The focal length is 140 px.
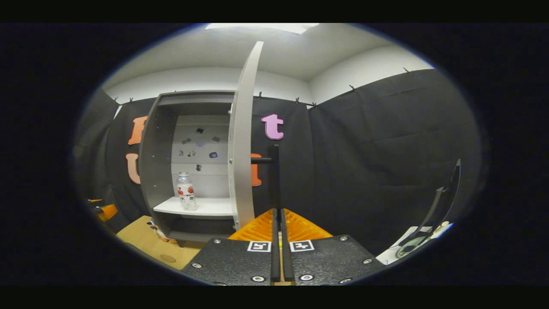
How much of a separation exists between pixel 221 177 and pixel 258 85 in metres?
1.663

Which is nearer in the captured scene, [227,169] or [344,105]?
[227,169]

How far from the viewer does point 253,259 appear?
0.052m

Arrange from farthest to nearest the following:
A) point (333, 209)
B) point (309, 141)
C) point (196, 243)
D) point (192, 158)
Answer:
point (309, 141), point (333, 209), point (192, 158), point (196, 243)

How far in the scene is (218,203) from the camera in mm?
607

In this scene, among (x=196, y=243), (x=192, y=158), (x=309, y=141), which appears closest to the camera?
(x=196, y=243)

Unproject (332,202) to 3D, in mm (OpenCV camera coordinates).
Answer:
(444, 390, 941)

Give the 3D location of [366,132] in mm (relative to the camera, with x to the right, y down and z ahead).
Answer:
(621, -194, 765)

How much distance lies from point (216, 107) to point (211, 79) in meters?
1.256

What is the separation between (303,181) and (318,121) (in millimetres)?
641

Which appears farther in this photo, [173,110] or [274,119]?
[274,119]

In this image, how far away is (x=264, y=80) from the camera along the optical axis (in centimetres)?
179.1

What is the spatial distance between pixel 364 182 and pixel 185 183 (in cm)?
98.3

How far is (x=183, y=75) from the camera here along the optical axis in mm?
1157

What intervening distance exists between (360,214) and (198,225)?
105.0cm

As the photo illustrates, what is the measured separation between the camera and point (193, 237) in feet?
1.616

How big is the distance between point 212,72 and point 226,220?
1.953m

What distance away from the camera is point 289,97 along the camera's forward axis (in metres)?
1.938

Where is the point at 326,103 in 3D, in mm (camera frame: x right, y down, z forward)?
(491, -589, 1147)

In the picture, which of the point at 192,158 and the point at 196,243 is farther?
the point at 192,158

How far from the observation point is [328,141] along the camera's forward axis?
3.529ft

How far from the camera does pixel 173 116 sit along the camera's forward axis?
57.7cm

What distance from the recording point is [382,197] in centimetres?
61.4
